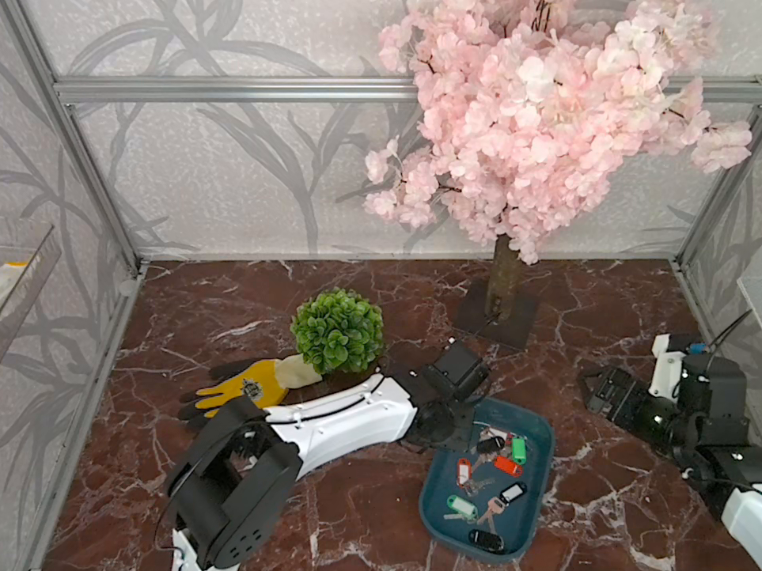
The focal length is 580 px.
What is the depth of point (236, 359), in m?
1.069
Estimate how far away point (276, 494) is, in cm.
48.8
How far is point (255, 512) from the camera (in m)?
0.486
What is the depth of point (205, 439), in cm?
52.3
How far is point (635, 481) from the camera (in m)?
0.923
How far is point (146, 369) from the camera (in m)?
1.057
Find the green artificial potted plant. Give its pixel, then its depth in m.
(339, 330), 0.935 m
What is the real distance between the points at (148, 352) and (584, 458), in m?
0.794
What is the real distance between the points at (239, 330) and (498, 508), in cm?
57.1
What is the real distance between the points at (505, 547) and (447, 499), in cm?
10.7
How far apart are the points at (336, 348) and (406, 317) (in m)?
0.233
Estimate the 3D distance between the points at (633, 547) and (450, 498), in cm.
27.4
